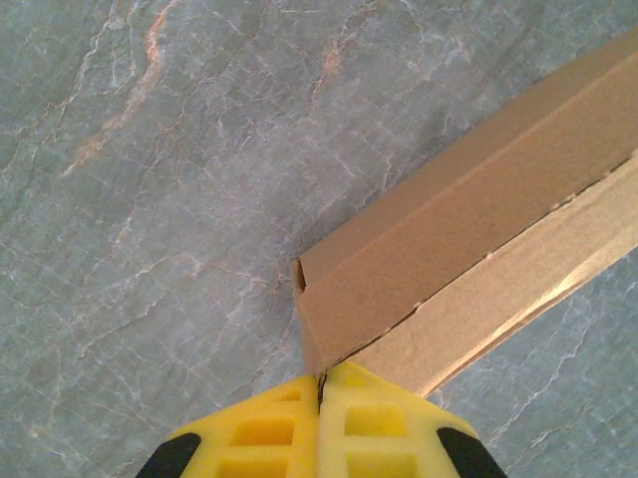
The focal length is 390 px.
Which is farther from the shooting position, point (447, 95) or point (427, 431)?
point (447, 95)

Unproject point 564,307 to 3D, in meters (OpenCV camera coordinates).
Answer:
(0.170, 0.046, 0.264)

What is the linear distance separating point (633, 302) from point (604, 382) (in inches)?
2.31

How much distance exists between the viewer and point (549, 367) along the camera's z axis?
0.870 ft

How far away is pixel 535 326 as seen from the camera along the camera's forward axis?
26.4 cm

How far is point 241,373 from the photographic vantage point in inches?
10.13

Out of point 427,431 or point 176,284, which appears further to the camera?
point 176,284

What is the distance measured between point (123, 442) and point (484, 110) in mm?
324

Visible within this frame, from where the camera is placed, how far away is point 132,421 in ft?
0.840

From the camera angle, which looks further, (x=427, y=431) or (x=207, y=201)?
(x=207, y=201)

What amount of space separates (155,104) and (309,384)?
22.6cm

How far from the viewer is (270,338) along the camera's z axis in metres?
0.257

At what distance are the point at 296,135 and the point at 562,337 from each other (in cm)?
22.5

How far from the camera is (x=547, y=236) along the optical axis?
0.315 ft

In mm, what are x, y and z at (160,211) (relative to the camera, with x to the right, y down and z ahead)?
(-98, -18, 251)

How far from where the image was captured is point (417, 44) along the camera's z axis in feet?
0.829

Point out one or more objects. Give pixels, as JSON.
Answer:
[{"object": "paper box", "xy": [449, 240]}]

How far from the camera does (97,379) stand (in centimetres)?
25.4
